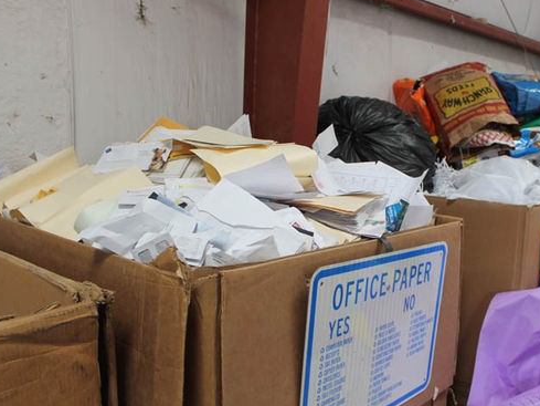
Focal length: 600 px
hey which is further back, the cardboard box near column 498, row 260 or the white paper scrap near column 267, row 178
The cardboard box
